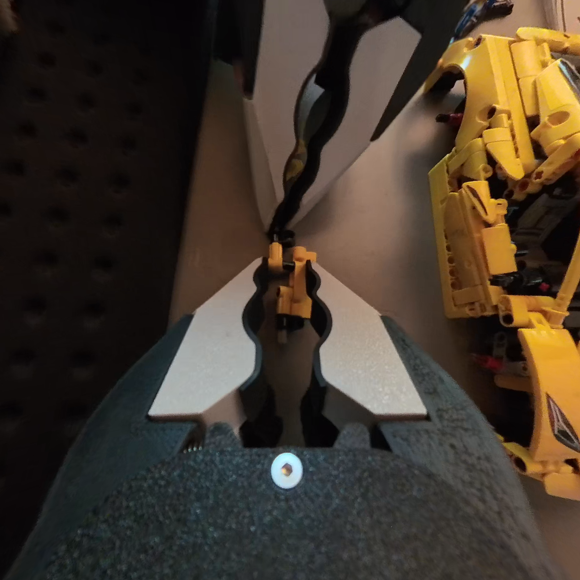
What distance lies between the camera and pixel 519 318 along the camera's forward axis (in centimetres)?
12.0

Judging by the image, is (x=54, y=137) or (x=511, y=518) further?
(x=54, y=137)

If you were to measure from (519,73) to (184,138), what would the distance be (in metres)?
0.19

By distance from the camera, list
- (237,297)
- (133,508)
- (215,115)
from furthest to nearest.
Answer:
(215,115) > (237,297) > (133,508)

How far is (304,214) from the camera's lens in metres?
0.15

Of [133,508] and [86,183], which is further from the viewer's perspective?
[86,183]

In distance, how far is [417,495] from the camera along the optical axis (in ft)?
0.15

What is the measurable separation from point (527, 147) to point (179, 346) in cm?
19.1

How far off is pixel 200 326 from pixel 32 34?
0.619ft

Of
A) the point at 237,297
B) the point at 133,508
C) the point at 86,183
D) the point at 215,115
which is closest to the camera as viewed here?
the point at 133,508

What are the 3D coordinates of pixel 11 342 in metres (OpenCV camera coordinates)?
(-0.118, 0.022, 0.111)

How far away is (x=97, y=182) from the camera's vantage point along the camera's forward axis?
0.13 meters

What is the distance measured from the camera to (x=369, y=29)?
0.10m

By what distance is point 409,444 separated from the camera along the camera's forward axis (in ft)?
0.19

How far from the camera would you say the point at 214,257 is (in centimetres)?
15.1

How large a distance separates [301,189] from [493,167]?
4.35 inches

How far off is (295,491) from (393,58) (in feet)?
0.50

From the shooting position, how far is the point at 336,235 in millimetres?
164

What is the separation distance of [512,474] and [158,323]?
0.452 feet

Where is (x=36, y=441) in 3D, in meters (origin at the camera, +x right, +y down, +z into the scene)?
(-0.103, 0.061, 0.106)

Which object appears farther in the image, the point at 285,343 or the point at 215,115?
the point at 215,115

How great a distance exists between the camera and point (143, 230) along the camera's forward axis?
131 millimetres

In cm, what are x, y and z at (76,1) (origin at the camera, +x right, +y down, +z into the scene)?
(-11.9, -16.2, 14.7)
